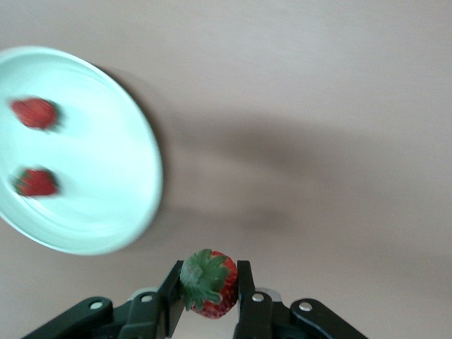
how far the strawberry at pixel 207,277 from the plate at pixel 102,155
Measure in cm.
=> 19.1
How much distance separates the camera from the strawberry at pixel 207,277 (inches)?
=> 5.2
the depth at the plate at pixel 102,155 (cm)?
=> 27.0
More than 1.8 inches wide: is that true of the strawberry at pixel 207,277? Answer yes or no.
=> no
